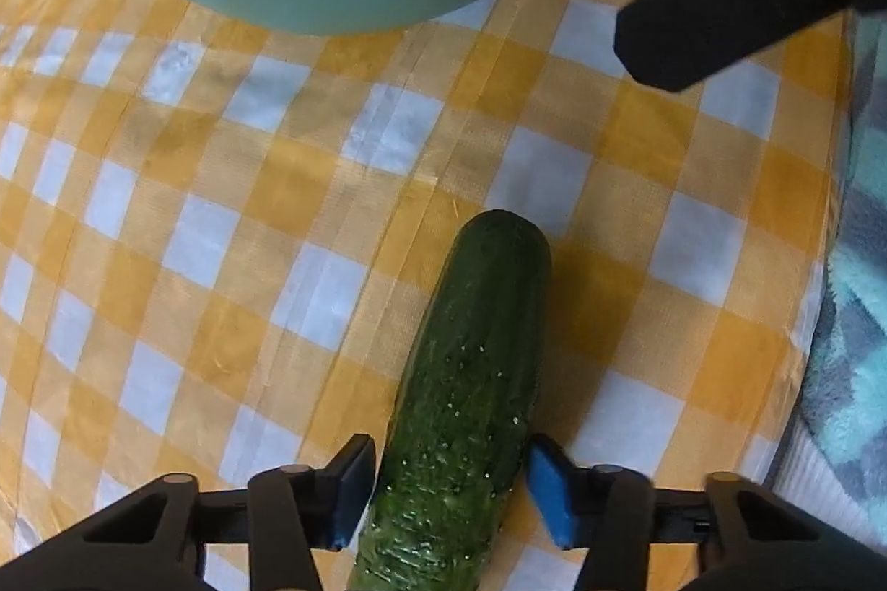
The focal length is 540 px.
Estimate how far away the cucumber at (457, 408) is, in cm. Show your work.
Physical size ≈ 3.6 cm
Edge pixels: (396, 392), (531, 428)
Size in pixels = √((531 - 396)² + (428 - 392)²) = 140 px
Distance = focal length · physical size / size in pixels = 540 · 3.6 / 140 = 13.9 cm
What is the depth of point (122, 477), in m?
0.192
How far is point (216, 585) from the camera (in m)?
0.179
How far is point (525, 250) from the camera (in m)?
0.141
